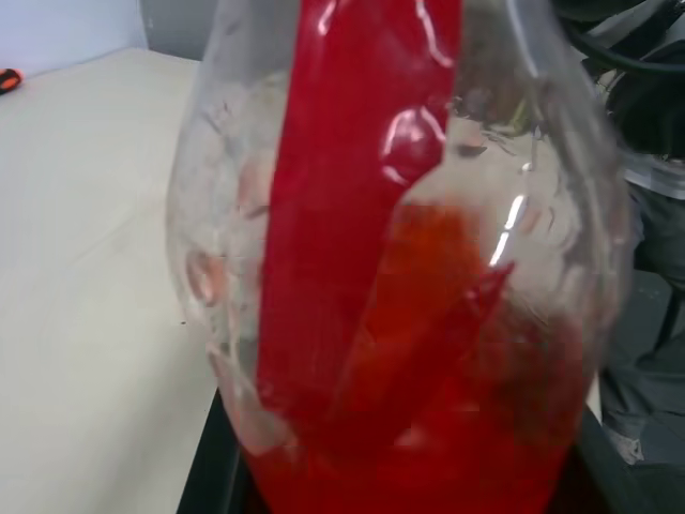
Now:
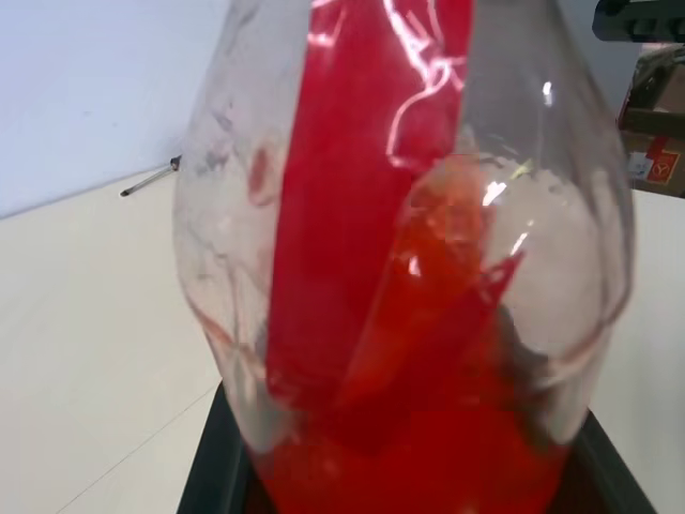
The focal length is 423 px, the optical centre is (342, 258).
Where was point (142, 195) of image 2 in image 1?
out of view
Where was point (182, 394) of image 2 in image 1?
out of view
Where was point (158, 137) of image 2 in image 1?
out of view
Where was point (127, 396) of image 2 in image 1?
out of view
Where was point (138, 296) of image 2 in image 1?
out of view
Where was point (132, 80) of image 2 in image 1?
out of view
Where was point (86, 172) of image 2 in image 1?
out of view
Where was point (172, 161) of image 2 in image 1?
out of view
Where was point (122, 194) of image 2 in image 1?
out of view
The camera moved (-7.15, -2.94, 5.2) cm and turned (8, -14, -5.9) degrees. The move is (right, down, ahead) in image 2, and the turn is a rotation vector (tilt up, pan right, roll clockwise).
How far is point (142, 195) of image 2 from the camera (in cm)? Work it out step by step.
In image 1: out of view, so can't triangulate
Depth by eye: about 54.9 cm
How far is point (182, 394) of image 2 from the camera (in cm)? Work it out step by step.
In image 1: out of view, so can't triangulate
Depth by eye: about 28.1 cm
